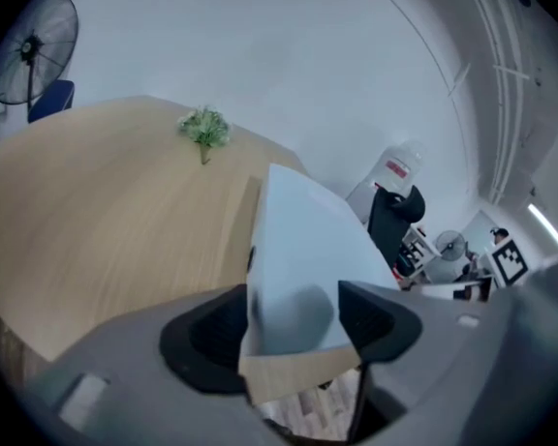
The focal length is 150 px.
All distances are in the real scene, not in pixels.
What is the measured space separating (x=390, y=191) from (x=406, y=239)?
1581 mm

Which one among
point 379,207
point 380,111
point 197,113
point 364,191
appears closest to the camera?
point 197,113

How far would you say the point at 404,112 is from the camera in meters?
0.68

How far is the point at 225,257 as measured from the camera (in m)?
0.18

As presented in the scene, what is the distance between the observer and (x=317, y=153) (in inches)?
34.60

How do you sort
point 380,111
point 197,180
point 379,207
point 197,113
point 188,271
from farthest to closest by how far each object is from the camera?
point 380,111
point 379,207
point 197,113
point 197,180
point 188,271

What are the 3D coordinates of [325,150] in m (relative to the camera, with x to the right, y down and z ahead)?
(0.310, -0.484, 0.871)

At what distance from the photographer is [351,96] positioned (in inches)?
24.69

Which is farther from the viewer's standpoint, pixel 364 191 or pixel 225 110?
pixel 364 191

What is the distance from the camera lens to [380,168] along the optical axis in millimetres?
946

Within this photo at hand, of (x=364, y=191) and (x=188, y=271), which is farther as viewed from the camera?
(x=364, y=191)

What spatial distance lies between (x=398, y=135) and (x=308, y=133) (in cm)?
76.8

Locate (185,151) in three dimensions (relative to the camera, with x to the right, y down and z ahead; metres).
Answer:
(-0.224, -0.165, 0.292)

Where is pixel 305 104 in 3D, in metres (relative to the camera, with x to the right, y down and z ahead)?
(0.141, -0.665, 0.657)

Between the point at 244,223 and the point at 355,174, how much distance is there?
1100 millimetres

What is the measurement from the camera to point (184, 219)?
0.18 m

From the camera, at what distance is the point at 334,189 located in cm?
110.5

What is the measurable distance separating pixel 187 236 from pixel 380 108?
3.987 ft

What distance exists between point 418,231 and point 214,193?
9.197ft

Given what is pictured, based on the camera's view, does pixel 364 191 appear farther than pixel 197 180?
Yes

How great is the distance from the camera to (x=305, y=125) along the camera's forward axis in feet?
2.44

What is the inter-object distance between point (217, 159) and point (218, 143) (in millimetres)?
79

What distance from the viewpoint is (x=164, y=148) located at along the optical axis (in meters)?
0.26
